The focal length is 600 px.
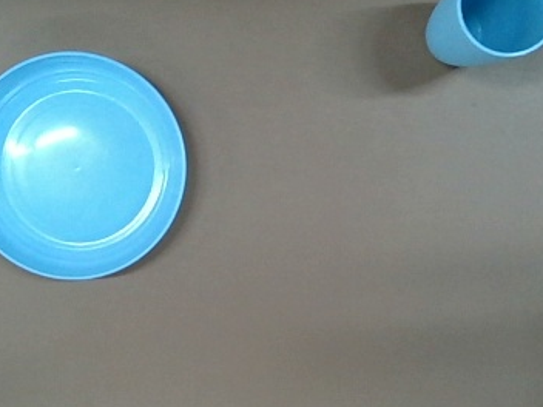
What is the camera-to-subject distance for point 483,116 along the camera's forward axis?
0.56m

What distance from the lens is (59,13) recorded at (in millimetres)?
522

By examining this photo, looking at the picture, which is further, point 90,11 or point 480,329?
point 480,329

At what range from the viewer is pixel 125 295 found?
1.770ft

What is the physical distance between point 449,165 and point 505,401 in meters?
0.23

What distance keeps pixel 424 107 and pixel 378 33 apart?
0.258 feet

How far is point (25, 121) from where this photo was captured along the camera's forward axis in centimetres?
51.5

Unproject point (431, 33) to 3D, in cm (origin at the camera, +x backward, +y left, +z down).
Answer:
(-53.0, -13.6, -14.6)

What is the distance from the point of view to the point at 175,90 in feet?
1.75

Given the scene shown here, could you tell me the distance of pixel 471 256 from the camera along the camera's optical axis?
22.30 inches

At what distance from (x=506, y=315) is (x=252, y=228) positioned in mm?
251

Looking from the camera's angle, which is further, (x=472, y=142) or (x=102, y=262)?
(x=472, y=142)

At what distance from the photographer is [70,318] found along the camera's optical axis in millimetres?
536

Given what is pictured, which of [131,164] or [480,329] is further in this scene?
[480,329]

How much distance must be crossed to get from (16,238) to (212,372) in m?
0.22

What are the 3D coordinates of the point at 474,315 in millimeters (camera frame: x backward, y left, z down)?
(-570, -187, 104)

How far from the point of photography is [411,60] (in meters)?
0.55

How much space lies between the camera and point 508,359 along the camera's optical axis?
22.64 inches

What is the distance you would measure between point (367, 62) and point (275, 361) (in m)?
0.29

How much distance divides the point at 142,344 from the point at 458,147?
0.34 metres

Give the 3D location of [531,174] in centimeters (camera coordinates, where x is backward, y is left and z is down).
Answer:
(-56.8, -23.6, -2.6)
